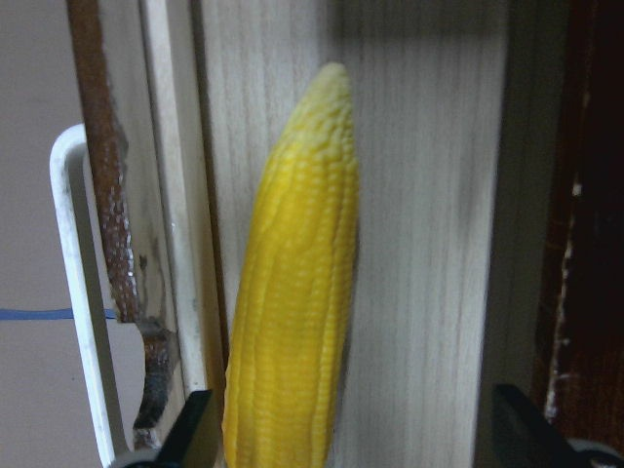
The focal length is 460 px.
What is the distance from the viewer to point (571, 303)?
141 mm

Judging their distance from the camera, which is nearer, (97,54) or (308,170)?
(97,54)

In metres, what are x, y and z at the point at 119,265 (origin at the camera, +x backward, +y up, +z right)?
(-0.164, -0.012, -0.072)

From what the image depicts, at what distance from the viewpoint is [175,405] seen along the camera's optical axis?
0.625 feet

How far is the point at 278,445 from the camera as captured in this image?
188 mm

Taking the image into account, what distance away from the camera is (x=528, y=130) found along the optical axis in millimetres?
177

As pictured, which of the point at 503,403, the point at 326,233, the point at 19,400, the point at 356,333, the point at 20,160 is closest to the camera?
the point at 503,403

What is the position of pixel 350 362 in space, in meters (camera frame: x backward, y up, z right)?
(-0.213, -0.060, 0.014)

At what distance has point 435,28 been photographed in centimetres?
17.0

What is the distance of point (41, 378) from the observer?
37.2 centimetres

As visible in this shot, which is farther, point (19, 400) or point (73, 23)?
point (19, 400)

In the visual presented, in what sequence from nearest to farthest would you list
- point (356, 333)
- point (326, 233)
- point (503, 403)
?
point (503, 403) < point (326, 233) < point (356, 333)

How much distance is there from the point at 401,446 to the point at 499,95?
0.561 ft

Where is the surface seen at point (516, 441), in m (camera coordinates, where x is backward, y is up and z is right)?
(-0.121, -0.056, 0.052)

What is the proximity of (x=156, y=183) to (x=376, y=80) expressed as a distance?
0.092 m

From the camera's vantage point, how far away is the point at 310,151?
16.5 centimetres

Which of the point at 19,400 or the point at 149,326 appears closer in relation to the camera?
the point at 149,326

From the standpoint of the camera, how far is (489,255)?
0.648 ft

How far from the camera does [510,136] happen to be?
7.08 inches

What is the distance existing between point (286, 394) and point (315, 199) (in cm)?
8.0

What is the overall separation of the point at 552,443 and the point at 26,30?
1.184 feet

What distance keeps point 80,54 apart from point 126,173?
0.039 meters

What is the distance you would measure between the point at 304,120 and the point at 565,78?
86 mm
